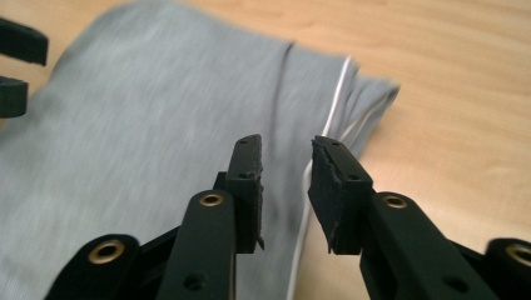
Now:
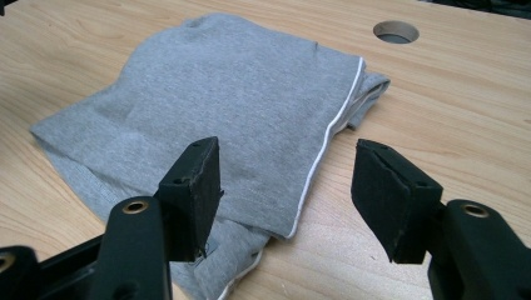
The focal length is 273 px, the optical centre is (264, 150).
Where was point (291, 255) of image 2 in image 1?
hidden
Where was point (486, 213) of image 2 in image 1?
on the gripper
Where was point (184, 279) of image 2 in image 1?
hidden
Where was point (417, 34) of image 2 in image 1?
out of view
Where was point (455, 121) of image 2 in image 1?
out of view
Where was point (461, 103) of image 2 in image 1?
out of view
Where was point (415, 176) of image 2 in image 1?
on the gripper
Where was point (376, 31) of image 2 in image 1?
out of view
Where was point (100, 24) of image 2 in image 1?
out of view
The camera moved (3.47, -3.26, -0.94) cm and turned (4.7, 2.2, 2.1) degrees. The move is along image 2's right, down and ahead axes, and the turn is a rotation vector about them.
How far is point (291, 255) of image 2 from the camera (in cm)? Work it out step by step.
Same point in image 1: hidden, so can't triangulate
Depth by eye ≈ 17.0 cm
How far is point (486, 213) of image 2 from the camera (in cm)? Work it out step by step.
Same point in image 1: it moves with the camera, so can't triangulate
Depth by eye ≈ 6.8 cm
